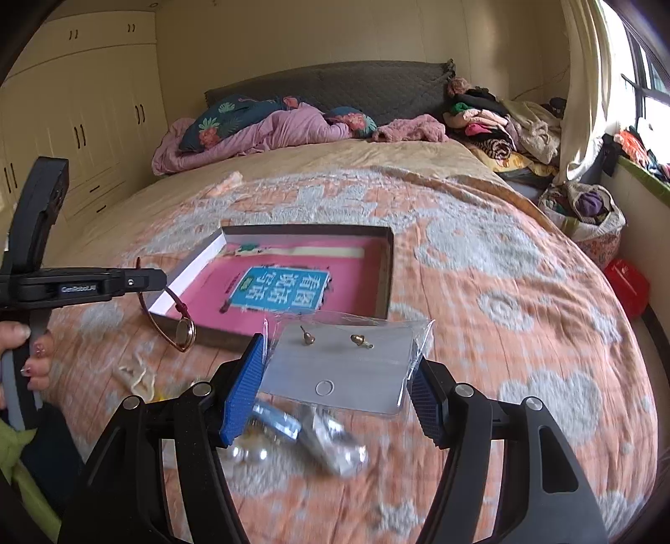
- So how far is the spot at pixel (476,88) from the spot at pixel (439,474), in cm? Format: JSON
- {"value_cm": 215.4}
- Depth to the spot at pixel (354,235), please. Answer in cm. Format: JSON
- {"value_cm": 39.5}
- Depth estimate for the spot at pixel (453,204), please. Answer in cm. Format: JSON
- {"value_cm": 52.2}
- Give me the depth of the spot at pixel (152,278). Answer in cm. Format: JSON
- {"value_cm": 18.1}
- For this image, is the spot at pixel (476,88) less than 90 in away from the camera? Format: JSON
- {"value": true}
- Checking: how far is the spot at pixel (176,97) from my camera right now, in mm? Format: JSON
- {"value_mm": 1900}
